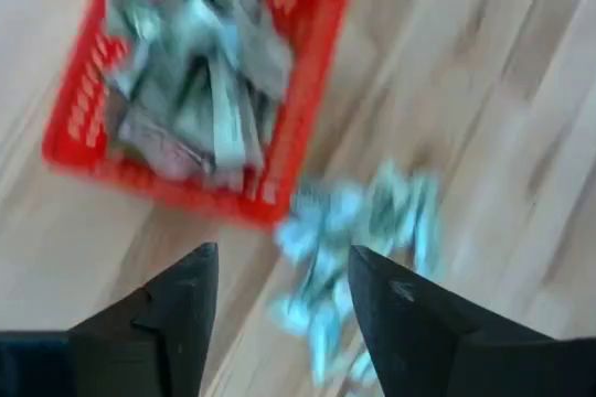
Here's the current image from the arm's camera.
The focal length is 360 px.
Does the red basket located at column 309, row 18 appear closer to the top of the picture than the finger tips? Yes.
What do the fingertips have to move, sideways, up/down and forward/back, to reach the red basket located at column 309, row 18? Expressed in the hand's own frame, the displacement to the red basket is 2 centimetres right, 9 centimetres up and 14 centimetres forward.
